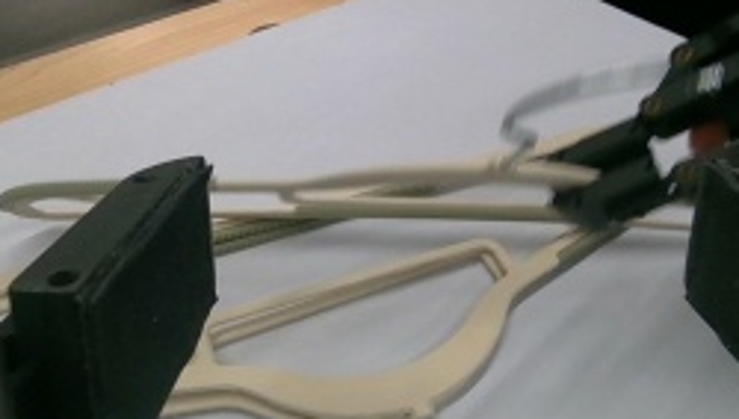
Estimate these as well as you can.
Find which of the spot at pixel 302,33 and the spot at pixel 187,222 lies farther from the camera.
the spot at pixel 302,33

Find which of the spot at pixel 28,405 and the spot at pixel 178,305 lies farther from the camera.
the spot at pixel 178,305

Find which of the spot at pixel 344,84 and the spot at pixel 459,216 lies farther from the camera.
the spot at pixel 344,84

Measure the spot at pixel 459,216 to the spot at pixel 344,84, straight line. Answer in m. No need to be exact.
around 0.15 m

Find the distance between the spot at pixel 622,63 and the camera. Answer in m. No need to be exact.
around 0.48 m

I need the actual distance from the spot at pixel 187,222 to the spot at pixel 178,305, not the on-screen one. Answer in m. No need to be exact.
around 0.01 m

